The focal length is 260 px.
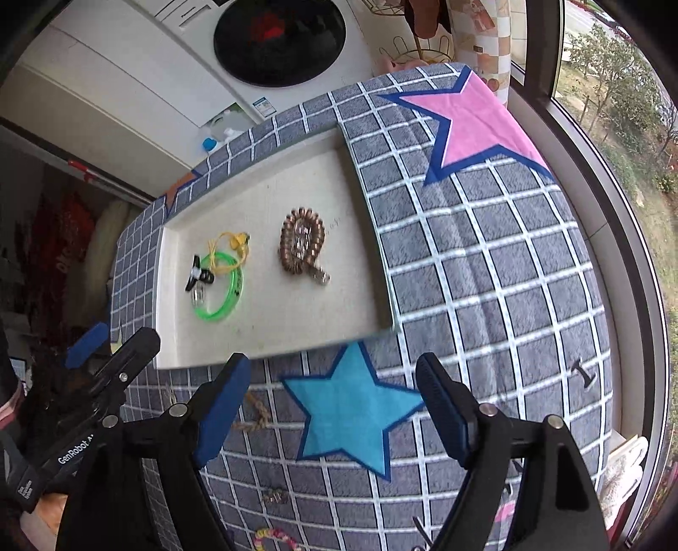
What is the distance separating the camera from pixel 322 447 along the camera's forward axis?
0.667 ft

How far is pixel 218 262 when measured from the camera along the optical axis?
28.5 centimetres

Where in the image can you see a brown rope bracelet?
[256, 413]

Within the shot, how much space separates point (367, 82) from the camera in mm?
270

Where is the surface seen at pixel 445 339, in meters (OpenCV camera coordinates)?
(0.087, 0.039, 0.184)

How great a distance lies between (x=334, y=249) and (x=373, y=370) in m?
0.111

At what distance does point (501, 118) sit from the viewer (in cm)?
19.5

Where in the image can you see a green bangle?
(220, 311)

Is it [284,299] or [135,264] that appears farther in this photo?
[135,264]

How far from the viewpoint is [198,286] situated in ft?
0.930

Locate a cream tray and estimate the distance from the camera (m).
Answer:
(270, 335), 0.243 m

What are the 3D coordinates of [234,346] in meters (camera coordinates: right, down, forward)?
(-0.103, 0.060, 0.259)

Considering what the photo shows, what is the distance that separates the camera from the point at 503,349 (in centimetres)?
16.4

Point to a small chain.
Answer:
(275, 495)

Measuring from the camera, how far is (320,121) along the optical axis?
11.12 inches

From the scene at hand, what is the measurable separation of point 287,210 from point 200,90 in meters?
1.078

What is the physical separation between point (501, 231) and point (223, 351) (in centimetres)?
29.7

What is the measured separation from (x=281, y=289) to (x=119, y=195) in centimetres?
120.0

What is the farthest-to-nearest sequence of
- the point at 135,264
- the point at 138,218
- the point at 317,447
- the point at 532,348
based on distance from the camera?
the point at 138,218 > the point at 135,264 > the point at 317,447 > the point at 532,348

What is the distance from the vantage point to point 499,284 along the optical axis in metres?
0.175

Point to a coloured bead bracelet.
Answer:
(275, 536)

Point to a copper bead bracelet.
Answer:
(301, 243)

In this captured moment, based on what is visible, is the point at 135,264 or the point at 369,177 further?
the point at 135,264
